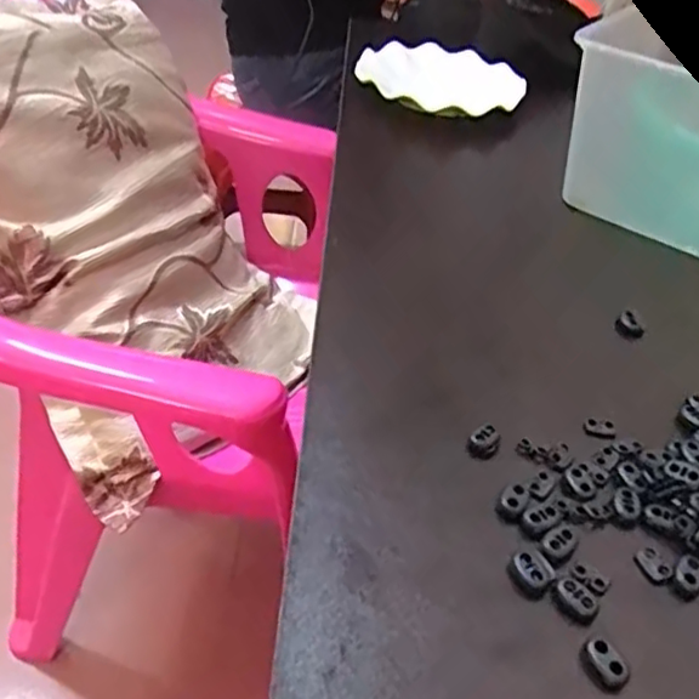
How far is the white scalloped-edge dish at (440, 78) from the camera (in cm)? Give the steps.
Edge pixels: (355, 64), (525, 95)
Real size ~ 18.9 cm
Apparent size = sqrt((525 - 355)**2 + (95 - 64)**2) = 173 px
Focal length ~ 730 px
Depth = focal length * real size / apparent size = 730 * 18.9 / 173 = 79.8 cm
